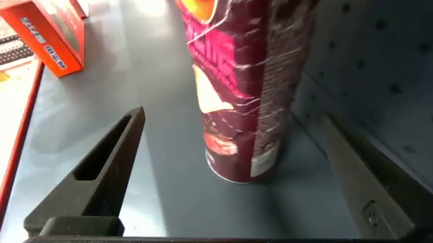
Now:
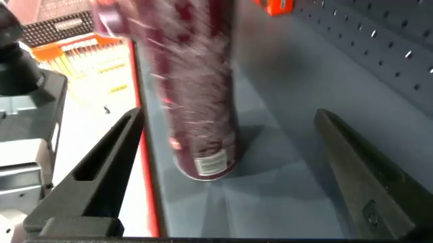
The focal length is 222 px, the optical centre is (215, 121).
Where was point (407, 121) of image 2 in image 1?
[323, 178]
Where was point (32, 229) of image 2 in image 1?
on the gripper
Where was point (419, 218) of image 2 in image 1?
on the gripper
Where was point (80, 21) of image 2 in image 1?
[19, 44]
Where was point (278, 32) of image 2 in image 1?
hidden
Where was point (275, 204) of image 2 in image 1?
out of view
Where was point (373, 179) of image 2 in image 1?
on the gripper
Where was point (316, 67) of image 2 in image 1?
hidden
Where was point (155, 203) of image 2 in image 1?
out of view
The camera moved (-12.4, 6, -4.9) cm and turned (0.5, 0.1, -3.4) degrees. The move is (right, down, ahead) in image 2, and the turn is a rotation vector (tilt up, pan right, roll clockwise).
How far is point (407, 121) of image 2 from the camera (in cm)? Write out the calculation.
Same point in image 1: (323, 178)
Lens distortion: small
With the camera's turn undone = (323, 178) rotated by (-0.5, -0.1, 3.4) degrees = (319, 186)
Disparity in x = 319 - 407 = -88 px
Pixels from centre = 319 - 215 = 104 px
Depth = (focal length × move right - pixels from centre × move ahead) / disparity = (222 × (-12.4) - 104 × (-4.9)) / (-88) = (-2752.8 - (-509.6)) / (-88) = -2243.2 / (-88) = 25.5 cm
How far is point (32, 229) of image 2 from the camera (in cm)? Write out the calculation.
Same point in image 1: it moves with the camera, so can't triangulate
Depth ≈ 6.2 cm
